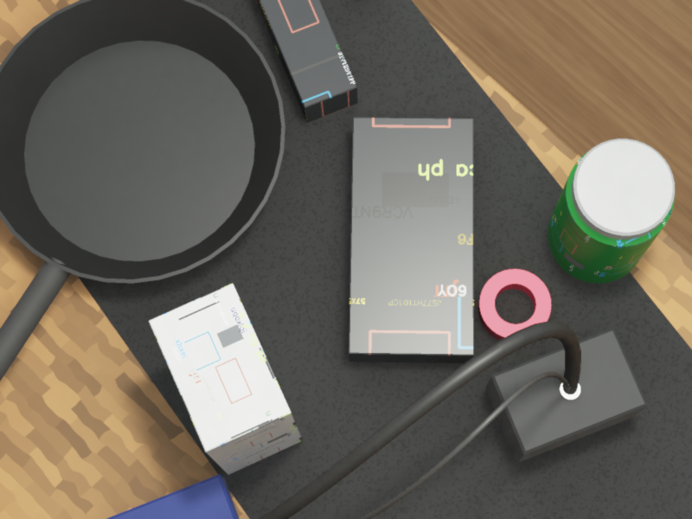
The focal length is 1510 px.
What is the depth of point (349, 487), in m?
1.156
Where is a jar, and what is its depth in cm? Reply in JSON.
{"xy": [611, 210], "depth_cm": 105.2}
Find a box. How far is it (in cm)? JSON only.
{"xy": [412, 240], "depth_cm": 116.2}
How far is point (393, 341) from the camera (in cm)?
114.4
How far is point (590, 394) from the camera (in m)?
1.104
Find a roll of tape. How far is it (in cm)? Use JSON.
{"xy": [507, 283], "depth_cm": 117.1}
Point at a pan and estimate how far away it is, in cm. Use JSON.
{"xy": [131, 145], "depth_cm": 122.0}
